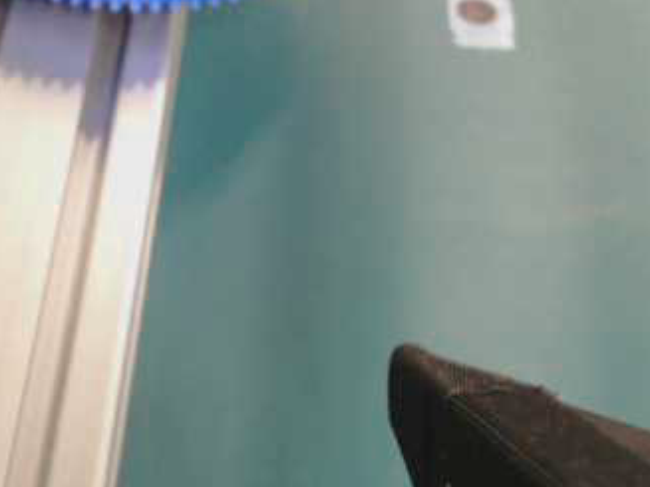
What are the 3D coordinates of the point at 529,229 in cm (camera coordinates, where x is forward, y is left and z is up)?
(32.3, -5.1, 0.3)

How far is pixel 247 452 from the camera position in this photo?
274mm

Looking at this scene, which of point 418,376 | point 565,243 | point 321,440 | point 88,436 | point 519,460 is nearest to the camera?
point 519,460

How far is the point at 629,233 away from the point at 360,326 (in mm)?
77

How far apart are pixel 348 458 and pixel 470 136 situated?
10.4 cm

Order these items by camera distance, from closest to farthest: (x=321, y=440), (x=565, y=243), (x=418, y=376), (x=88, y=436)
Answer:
(x=418, y=376), (x=88, y=436), (x=321, y=440), (x=565, y=243)

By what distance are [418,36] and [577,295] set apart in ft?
0.305

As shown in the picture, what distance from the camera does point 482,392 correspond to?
140mm

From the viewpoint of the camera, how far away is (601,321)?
12.15 inches

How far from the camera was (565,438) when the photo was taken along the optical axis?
0.405 feet

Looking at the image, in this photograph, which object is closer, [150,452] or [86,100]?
[150,452]

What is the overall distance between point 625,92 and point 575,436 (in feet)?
0.815

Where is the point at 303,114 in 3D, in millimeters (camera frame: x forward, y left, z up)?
(338, 6, 34)

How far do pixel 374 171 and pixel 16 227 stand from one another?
98mm

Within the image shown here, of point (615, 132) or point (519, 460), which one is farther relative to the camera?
point (615, 132)

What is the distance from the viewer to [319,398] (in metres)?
0.285

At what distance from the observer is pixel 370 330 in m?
0.298

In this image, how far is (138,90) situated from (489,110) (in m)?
0.100

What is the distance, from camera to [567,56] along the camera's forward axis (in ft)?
1.195

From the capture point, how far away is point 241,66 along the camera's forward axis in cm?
34.6

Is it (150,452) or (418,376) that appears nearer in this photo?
(418,376)

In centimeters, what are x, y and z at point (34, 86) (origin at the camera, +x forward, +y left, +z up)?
(29.8, 6.9, 3.7)

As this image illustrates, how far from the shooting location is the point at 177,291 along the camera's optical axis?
298 mm
